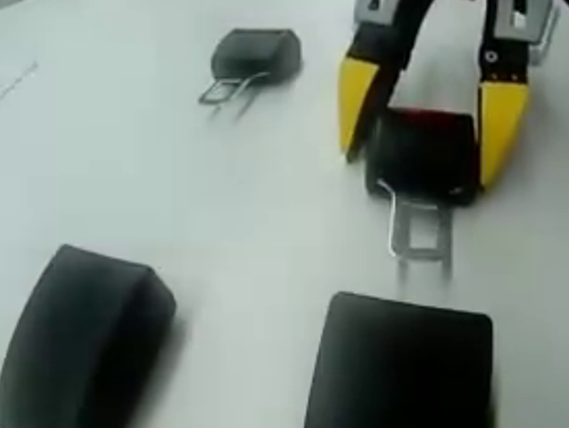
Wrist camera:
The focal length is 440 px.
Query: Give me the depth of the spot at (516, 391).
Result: 12.7 cm.
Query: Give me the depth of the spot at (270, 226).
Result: 19.6 cm.
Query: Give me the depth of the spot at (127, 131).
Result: 27.1 cm.
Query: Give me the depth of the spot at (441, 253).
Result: 17.4 cm.
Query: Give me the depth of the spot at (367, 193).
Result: 20.3 cm.
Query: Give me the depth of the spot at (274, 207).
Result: 20.3 cm.
